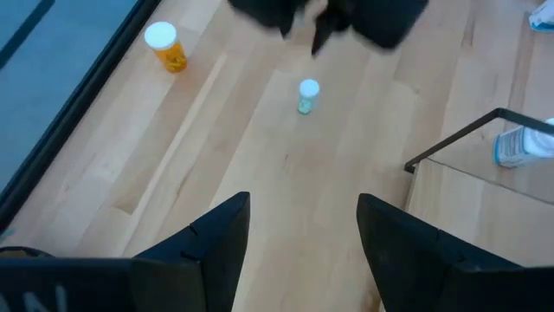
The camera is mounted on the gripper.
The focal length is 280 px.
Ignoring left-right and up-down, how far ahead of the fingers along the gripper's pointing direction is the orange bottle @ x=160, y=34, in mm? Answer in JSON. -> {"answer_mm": 340}
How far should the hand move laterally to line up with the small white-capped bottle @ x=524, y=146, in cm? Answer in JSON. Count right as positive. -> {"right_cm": 32.0}
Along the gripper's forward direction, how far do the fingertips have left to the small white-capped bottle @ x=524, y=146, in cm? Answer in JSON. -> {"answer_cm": 26.3}
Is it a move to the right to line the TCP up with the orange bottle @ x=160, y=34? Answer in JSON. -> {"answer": false}
